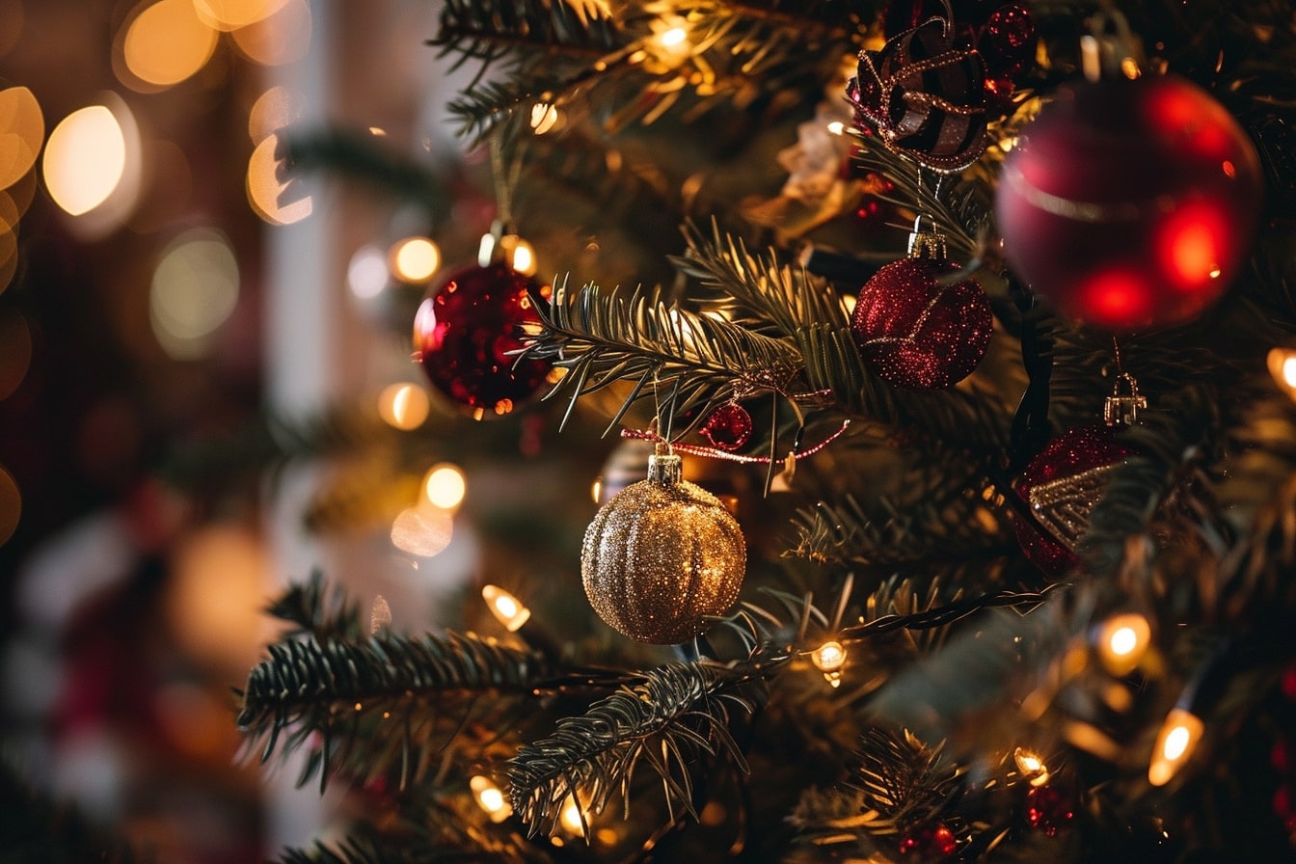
Distance of the large red bauble at (1130, 202) from the lens? approximately 38.4 cm
distance camera the gold glitter ornament at (662, 557) approximately 49.7 cm
How far does the camera sit from the dark red glitter ornament at (479, 338)? approximately 61.6 cm
What is the depth value of the pine branch at (377, 698)? approximately 55.1 cm
I'd like the distance from the camera to point (471, 331). approximately 61.7 cm
Along the viewing direction, how far away is point (954, 356)? approximately 49.2 cm
